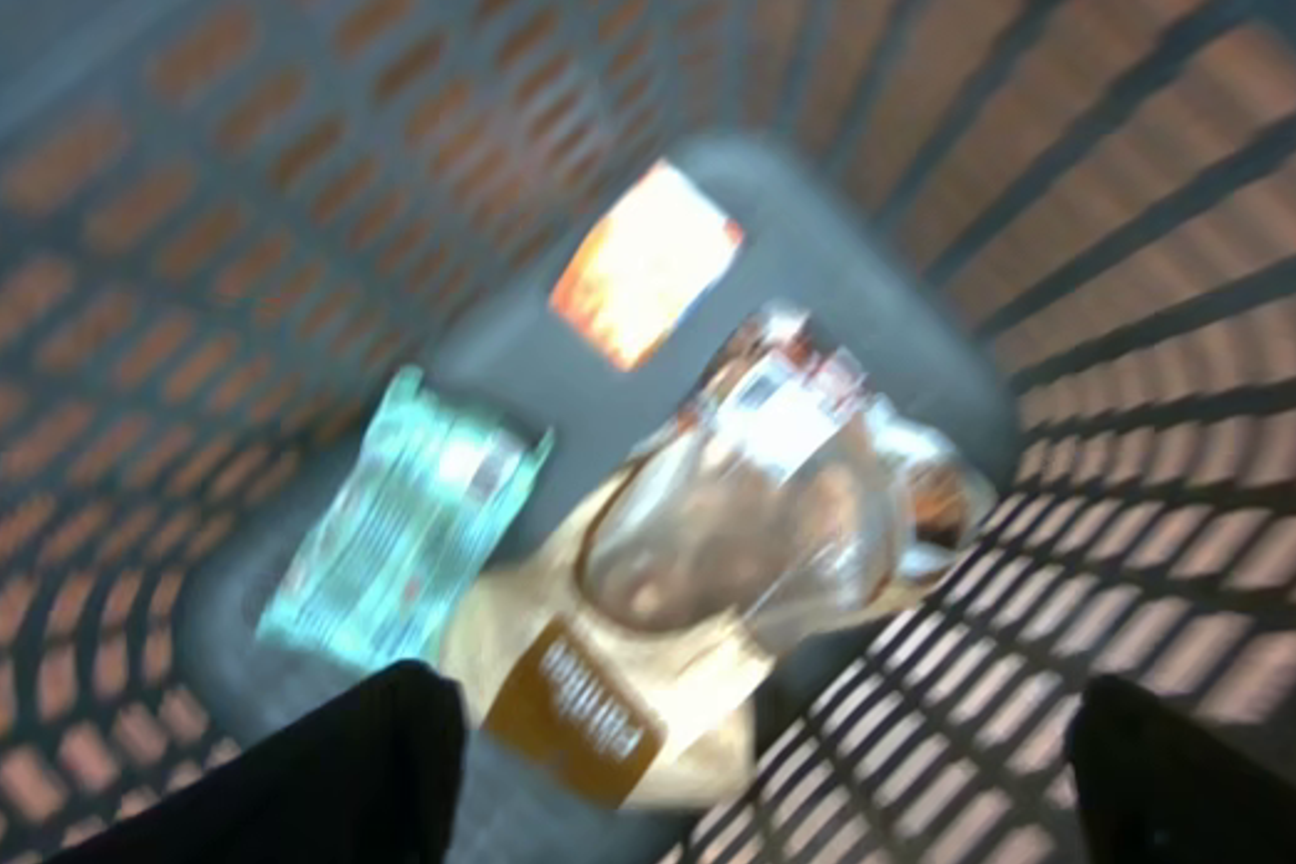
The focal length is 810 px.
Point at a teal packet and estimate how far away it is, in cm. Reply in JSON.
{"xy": [400, 542], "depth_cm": 34.1}
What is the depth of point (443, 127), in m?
0.251
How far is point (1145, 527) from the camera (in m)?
0.264
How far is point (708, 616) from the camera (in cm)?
32.5
